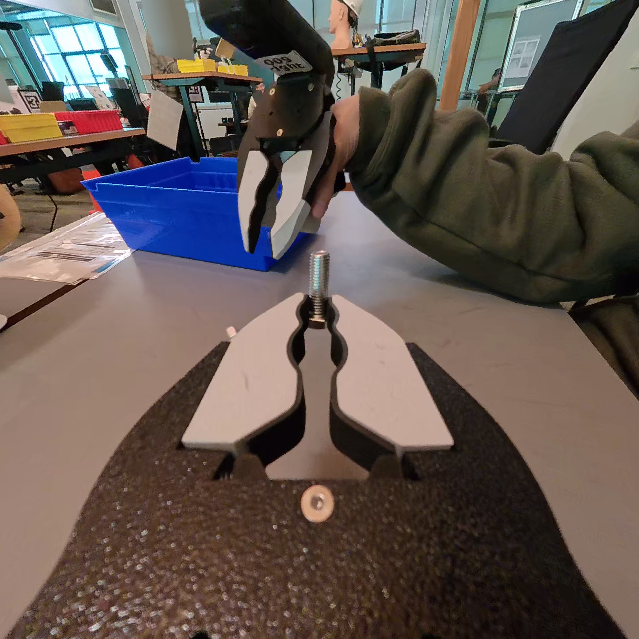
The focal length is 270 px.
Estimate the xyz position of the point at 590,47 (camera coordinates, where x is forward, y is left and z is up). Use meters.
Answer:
(0.767, -0.775, 0.778)

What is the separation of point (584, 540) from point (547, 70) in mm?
1452

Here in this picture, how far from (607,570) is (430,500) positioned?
16.4 centimetres

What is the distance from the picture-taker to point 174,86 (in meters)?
2.671

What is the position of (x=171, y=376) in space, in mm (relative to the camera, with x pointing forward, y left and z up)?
(230, 127, -49)

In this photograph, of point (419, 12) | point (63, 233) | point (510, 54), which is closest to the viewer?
point (63, 233)

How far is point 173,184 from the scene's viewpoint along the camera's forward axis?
50.1 cm

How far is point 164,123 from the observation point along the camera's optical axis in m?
2.728

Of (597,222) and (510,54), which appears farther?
(510,54)

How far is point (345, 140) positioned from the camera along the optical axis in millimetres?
248

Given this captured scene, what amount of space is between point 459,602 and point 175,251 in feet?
1.487

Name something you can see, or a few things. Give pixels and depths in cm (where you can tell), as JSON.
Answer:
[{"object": "blue plastic bin", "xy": [166, 211], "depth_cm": 34.6}, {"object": "olive green sleeve", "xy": [467, 193], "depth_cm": 25.1}, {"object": "grey desk", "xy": [449, 363]}, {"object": "silver threaded bolt", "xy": [319, 276], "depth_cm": 12.7}]

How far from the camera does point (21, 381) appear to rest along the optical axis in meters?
0.232

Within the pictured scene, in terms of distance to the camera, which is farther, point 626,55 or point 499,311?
point 626,55

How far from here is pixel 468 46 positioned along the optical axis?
2716mm

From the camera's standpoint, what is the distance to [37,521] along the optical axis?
0.498 ft

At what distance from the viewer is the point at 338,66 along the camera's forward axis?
235.6 cm

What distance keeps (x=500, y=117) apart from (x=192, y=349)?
19.404ft
